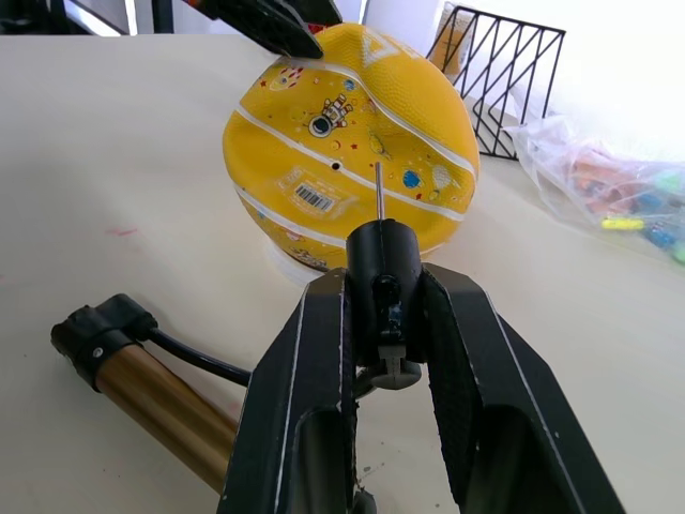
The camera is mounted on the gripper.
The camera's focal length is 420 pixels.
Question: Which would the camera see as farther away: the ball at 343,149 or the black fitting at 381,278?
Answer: ball

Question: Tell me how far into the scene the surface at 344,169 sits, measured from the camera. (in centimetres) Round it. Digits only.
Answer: 29

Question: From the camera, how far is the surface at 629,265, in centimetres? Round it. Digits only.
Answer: 40

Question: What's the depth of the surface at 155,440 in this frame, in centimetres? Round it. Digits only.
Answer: 20

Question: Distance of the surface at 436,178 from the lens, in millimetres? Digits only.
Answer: 257

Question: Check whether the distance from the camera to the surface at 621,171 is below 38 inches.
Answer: Yep

